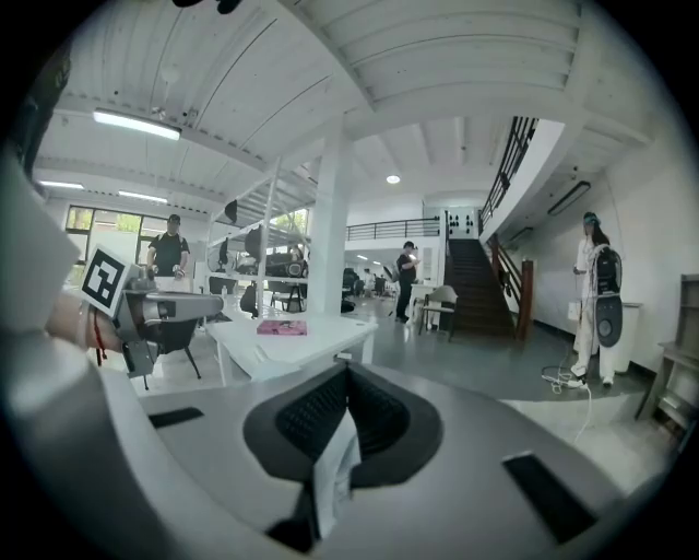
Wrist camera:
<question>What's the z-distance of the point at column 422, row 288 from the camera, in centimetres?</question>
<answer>286.3</answer>
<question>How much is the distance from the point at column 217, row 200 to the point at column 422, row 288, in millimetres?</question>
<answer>4922</answer>
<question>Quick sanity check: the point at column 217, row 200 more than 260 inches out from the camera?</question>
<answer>No.</answer>
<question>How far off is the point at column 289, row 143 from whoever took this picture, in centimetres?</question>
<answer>180.5</answer>
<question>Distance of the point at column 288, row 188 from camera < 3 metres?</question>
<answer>Yes.</answer>
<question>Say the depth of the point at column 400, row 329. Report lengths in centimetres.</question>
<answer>268.4</answer>
